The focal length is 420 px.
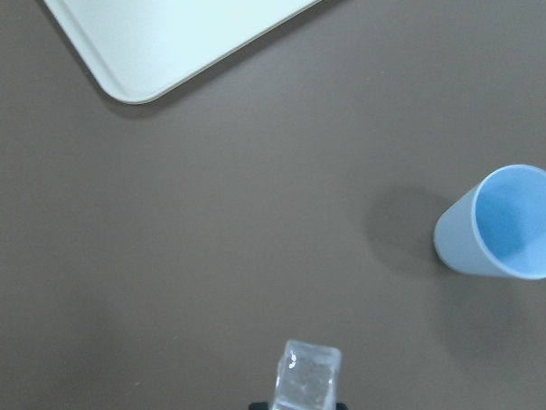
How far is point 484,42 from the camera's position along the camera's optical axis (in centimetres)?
41.5

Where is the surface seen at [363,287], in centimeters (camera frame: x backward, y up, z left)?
(-34.8, -6.8, -7.5)

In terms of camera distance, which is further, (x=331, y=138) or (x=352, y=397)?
(x=331, y=138)

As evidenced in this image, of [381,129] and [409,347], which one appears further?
[381,129]

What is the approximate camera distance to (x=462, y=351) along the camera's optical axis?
1.123 feet

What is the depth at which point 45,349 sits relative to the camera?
31.7 cm

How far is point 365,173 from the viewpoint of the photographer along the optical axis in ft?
1.222

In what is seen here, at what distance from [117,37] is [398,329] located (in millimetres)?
355

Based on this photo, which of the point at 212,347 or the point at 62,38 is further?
the point at 62,38

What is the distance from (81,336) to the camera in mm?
322

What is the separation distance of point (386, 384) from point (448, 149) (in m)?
0.210

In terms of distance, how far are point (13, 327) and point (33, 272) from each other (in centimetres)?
4.3

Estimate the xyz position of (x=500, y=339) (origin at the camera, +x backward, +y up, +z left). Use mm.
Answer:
(-347, -111, -187)

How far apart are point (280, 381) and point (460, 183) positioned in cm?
28.1

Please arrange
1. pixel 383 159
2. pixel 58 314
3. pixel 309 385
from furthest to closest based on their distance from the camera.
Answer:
1. pixel 383 159
2. pixel 58 314
3. pixel 309 385

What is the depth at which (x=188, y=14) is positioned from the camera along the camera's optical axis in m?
0.393

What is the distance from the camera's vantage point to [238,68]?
1.270ft

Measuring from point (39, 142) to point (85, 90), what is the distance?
61mm

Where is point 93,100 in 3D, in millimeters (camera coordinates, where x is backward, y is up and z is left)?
(-368, 92, 158)

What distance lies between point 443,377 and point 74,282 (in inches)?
11.88

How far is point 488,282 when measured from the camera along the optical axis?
1.173ft

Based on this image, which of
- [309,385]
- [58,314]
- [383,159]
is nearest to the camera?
[309,385]

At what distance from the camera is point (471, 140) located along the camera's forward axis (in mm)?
388
